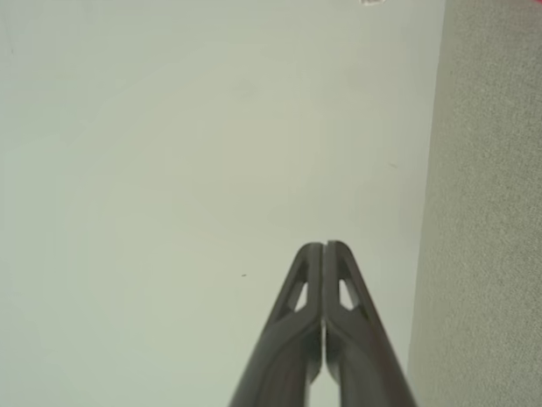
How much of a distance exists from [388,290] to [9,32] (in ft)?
2.043

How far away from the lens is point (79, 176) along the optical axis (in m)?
0.651

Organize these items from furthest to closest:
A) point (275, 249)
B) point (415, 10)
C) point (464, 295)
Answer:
point (275, 249)
point (415, 10)
point (464, 295)

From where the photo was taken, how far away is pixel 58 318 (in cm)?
69.8

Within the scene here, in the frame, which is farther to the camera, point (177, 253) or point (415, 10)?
point (177, 253)

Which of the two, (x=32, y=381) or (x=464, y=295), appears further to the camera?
(x=32, y=381)

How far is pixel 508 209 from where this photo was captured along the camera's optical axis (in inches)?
10.04

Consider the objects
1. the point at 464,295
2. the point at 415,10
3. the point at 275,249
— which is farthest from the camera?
the point at 275,249

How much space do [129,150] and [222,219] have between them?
0.159 m

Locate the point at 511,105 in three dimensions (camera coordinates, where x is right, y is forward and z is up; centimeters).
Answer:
(15.3, 25.7, 6.3)

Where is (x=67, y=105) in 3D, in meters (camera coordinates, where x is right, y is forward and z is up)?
(-0.263, 0.616, 0.126)

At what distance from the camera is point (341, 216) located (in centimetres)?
65.3

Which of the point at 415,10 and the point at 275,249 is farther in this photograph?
the point at 275,249

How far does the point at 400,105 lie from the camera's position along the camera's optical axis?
59.1cm

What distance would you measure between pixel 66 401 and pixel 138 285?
23.9 centimetres

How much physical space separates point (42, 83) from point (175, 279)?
31.4cm

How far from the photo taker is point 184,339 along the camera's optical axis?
69.4 centimetres

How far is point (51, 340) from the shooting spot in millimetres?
697

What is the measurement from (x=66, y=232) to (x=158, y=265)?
5.35 inches

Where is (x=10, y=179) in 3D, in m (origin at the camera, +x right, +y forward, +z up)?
(-0.357, 0.650, 0.031)

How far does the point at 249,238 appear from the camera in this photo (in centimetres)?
67.2

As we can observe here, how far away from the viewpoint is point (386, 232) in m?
0.654

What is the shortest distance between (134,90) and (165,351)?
0.391 m
